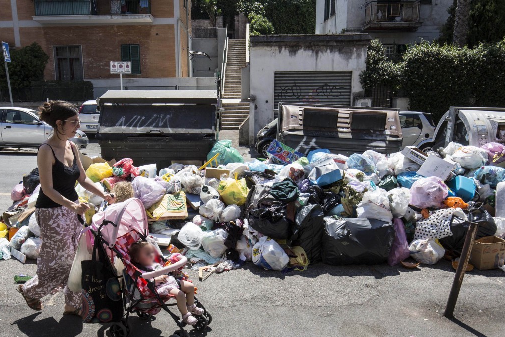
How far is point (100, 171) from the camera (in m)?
6.67
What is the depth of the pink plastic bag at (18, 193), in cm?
696.5
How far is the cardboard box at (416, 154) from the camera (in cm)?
683.6
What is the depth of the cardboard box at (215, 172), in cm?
678.1
